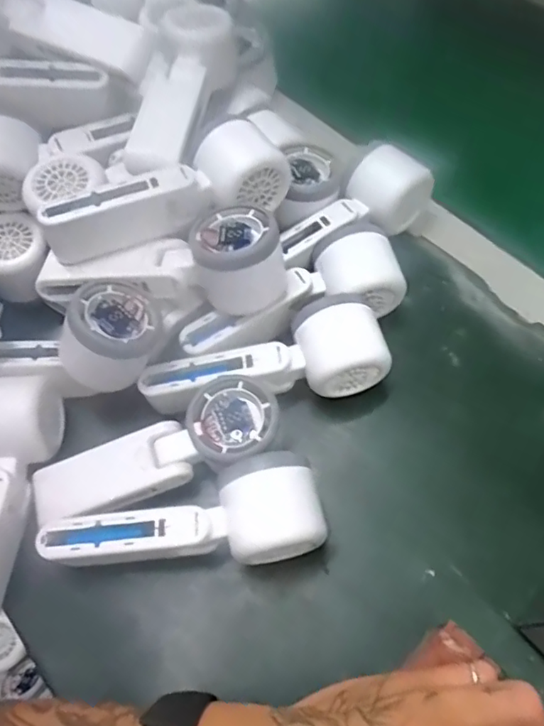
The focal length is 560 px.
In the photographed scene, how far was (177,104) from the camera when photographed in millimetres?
409

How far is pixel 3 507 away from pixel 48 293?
0.469 ft

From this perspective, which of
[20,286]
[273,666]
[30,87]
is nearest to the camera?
[273,666]

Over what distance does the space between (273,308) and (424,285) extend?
129mm

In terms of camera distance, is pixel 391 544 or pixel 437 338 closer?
pixel 391 544

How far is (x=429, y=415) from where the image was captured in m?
0.40

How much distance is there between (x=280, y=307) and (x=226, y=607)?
20.0 centimetres

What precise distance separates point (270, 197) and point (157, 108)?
0.344 ft

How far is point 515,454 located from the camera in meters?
0.38

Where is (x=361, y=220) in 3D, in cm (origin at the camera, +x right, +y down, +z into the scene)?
(6.8, -10.9, 43.2)

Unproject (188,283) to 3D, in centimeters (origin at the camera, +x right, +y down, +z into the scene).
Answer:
(-5.7, -5.4, 38.3)

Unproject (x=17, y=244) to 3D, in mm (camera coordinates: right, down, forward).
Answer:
(-190, -88, 420)

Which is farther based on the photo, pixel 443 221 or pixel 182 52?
pixel 443 221

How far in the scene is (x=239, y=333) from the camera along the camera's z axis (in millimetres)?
400

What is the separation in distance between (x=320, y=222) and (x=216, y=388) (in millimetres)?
157

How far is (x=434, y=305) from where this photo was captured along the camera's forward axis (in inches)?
17.08

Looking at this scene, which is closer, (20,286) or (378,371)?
(378,371)

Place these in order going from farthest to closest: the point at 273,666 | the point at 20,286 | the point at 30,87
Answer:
1. the point at 20,286
2. the point at 30,87
3. the point at 273,666

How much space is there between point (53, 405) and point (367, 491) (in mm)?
219

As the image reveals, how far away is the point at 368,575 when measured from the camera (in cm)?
35.4

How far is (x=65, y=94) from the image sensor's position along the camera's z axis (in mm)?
394

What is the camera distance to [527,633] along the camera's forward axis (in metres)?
0.33

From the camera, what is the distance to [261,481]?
329 mm
